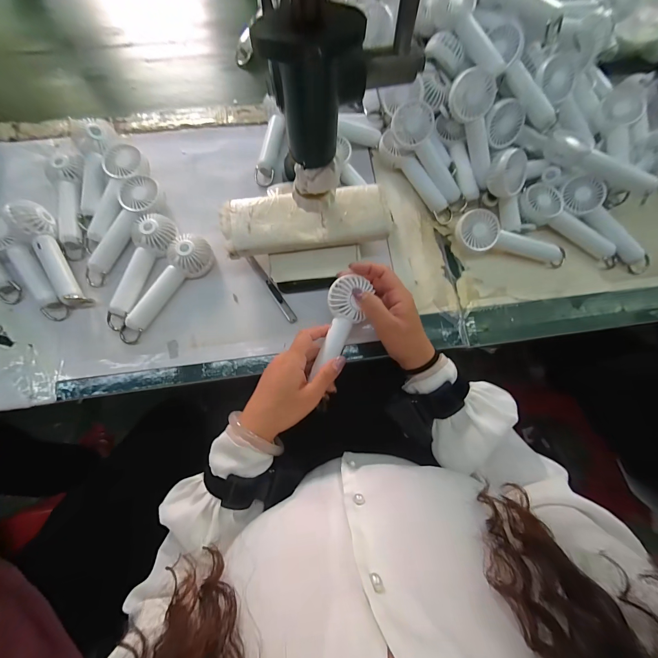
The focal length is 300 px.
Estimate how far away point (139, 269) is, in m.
0.387
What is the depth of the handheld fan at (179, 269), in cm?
39.9
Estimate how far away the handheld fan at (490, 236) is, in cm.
42.8
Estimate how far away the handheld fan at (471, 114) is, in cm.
42.6
